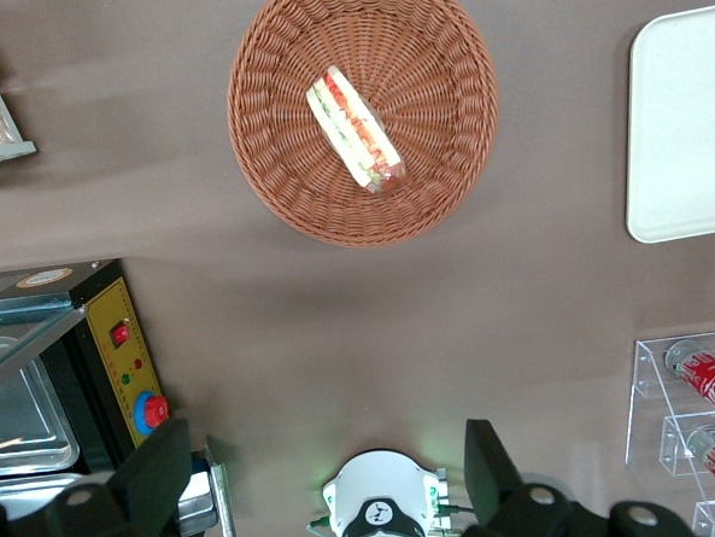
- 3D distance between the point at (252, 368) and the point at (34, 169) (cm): 38.0
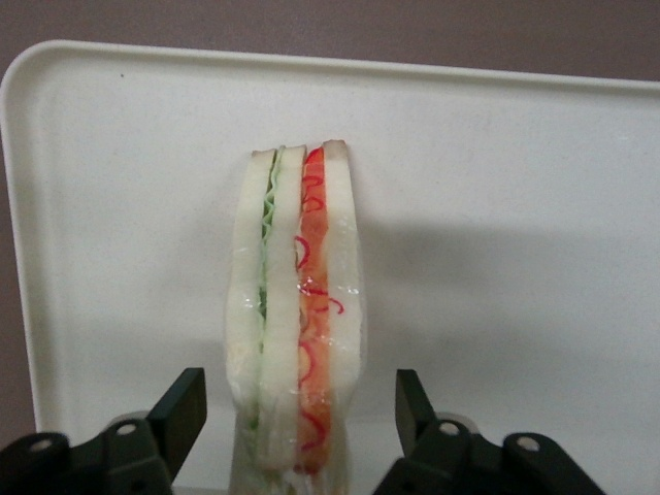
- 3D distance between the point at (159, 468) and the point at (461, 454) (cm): 7.2
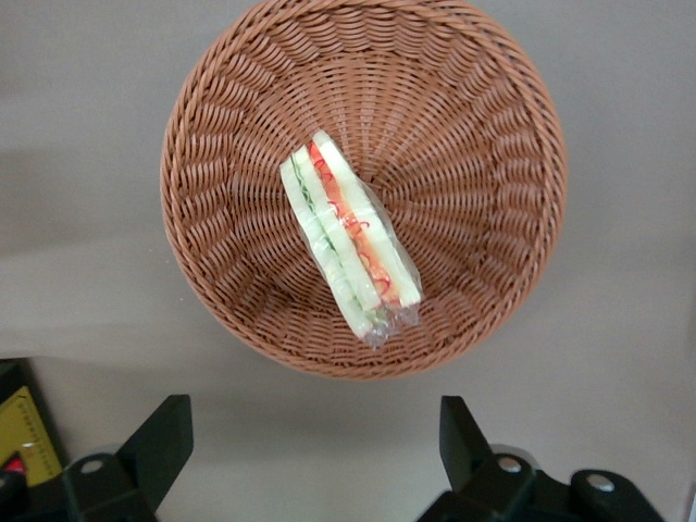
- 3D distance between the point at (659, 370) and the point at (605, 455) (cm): 11.3
